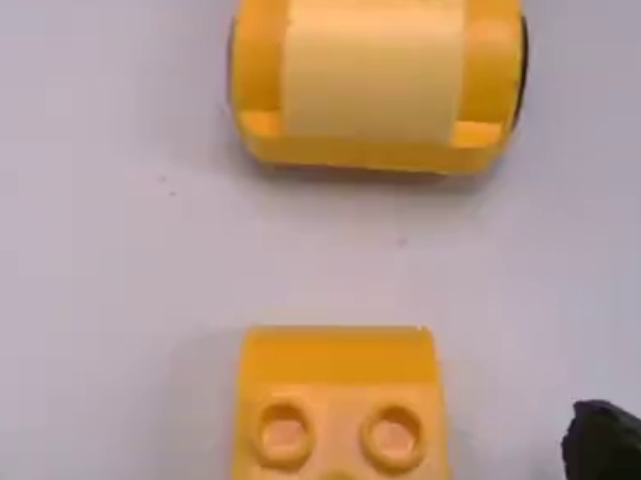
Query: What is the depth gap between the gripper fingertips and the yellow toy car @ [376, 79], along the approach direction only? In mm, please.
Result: 50 mm.
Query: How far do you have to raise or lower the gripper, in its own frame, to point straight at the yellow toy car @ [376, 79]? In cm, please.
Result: Up: 4.0 cm.
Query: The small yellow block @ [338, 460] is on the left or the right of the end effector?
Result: Right.
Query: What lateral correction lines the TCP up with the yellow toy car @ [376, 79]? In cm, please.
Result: Right: 2.4 cm.
